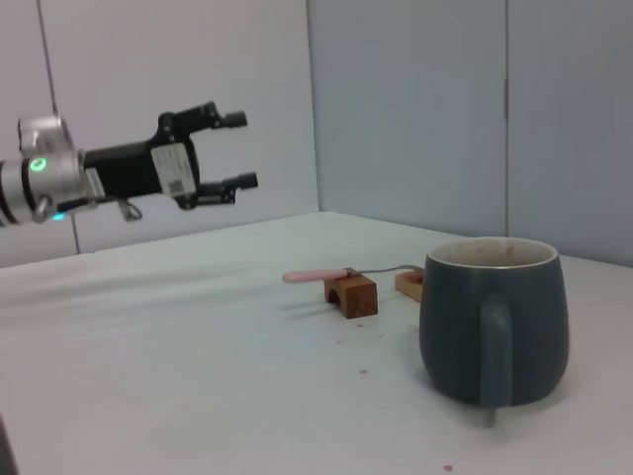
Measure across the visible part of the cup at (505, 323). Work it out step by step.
Physical size: about 8.6 cm
Edges: (420, 323), (568, 323)
Size in pixels = 568 - 420 = 148 px
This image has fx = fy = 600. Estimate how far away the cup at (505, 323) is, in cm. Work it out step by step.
Distance = focal length * physical size / size in pixels = 600 * 8.6 / 148 = 34.9 cm
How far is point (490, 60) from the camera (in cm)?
72.7
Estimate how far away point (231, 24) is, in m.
0.931
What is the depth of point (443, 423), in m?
0.350
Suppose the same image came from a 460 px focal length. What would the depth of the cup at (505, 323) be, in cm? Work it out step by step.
Distance = focal length * physical size / size in pixels = 460 * 8.6 / 148 = 26.7 cm
